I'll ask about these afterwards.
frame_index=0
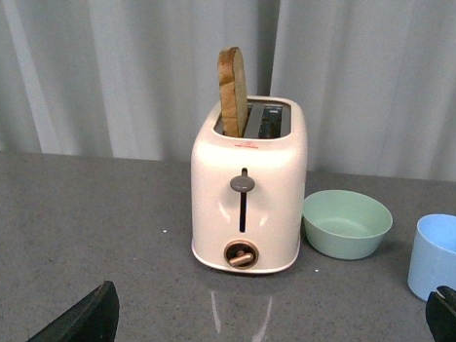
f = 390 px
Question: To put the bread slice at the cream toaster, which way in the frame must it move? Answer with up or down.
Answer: Down

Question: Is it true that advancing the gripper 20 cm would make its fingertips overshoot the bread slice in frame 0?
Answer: No

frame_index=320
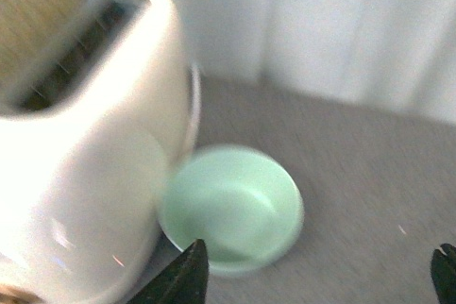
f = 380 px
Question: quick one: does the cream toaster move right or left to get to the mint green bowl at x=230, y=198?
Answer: Right

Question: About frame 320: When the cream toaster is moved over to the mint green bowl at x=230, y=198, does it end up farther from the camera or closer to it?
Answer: Farther

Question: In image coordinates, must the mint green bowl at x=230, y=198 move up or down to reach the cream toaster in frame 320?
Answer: Up

